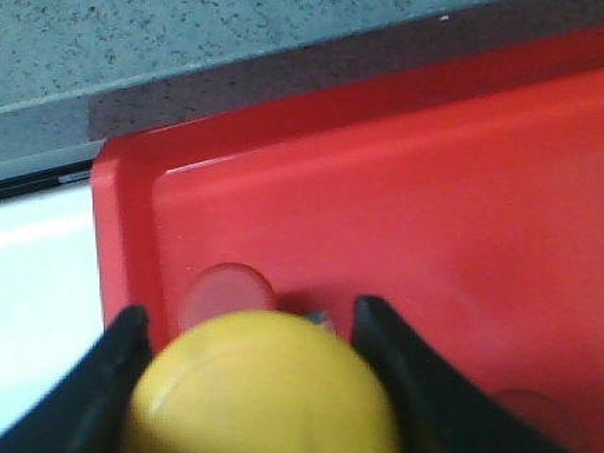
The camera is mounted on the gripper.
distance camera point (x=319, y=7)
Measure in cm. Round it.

29

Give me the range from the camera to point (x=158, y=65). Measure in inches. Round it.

11

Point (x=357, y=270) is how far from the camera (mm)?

340

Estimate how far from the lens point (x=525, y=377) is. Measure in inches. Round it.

12

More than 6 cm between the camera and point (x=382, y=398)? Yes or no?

Yes

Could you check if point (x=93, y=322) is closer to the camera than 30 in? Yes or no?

Yes

